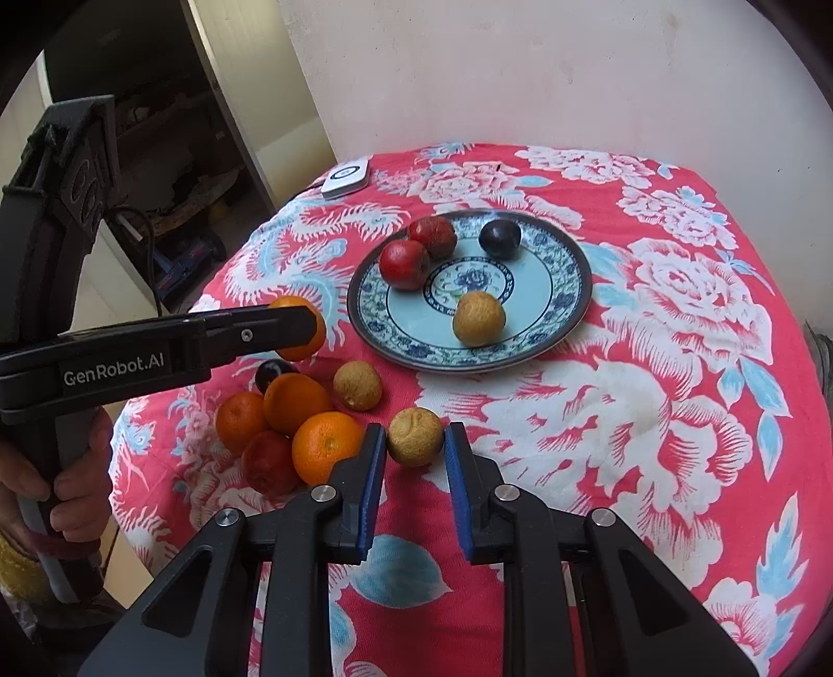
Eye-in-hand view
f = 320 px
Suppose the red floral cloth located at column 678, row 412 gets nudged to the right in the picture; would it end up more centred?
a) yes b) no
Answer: b
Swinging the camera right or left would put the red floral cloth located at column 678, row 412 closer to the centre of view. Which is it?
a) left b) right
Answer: b
